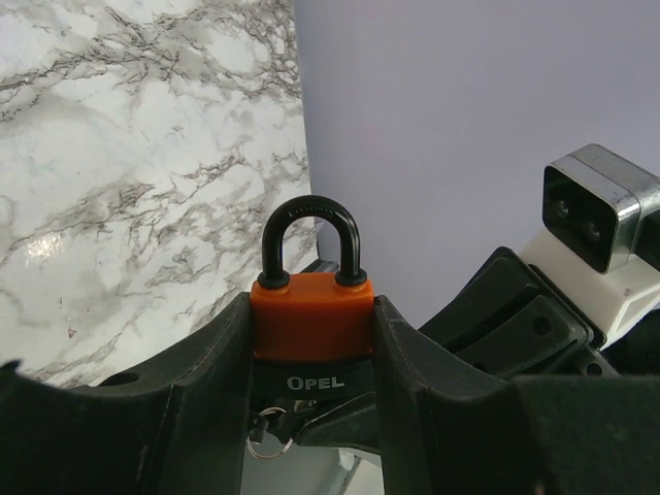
(1) Taking depth into account, what's the distance between the spot at pixel (63, 142) and the spot at pixel (520, 229) in inches? Roughly is fine. Number only.
Solution: 22
(2) How far would I have to move to get from the spot at pixel (437, 174) to the spot at pixel (339, 408) in a straight line in inches? Roughly is fine. Number only.
Solution: 20
(3) Which is closer to where the photo was taken from, the spot at pixel (57, 229) or the spot at pixel (358, 189)?
Solution: spot at pixel (57, 229)
